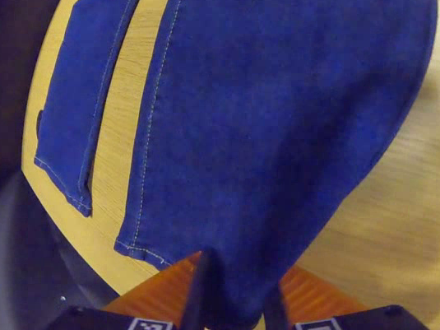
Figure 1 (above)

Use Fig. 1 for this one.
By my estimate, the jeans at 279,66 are 13.2 cm from the camera.
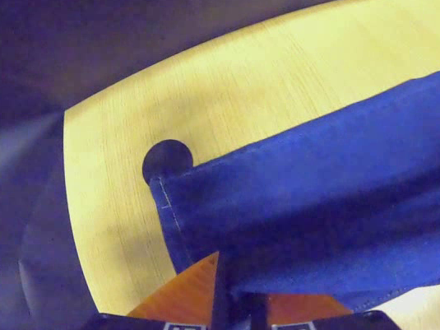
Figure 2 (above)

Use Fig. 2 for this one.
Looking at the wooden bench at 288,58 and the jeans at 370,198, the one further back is the wooden bench.
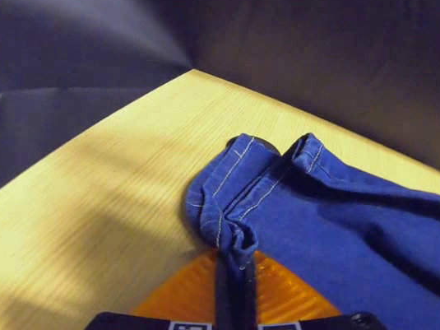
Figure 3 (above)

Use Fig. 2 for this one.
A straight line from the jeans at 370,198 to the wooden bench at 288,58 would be 18.0 cm long.
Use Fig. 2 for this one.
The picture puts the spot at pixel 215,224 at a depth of 22.6 cm.
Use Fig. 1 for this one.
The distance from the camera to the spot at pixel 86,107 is 26.3 cm.
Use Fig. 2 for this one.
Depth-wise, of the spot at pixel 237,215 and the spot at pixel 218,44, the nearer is the spot at pixel 237,215.
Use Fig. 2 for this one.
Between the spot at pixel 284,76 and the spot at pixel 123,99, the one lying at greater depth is the spot at pixel 123,99.
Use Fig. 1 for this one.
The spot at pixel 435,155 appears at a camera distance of 9.5 cm.
